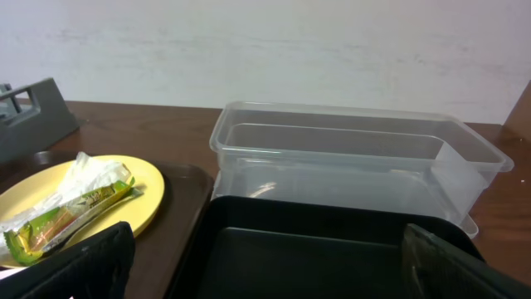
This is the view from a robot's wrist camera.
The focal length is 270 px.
[request] If the end effector travels 3 in straight along where it's pointed, does it stop short of the wrapper located at (67, 211)? (Y/N)
[reply] Y
[request] If the end effector travels 3.4 in straight along where it's pointed, does it stop short of the tub located at (348, 158)? (Y/N)
[reply] Y
[request] Checking alignment with the tub located at (348, 158): does the arm go left or right?
[reply] Right
[request] Looking at the image, how far left or right of the fingertips is the wrapper located at (67, 211)? No need to be exact.
[reply] Left 8 in
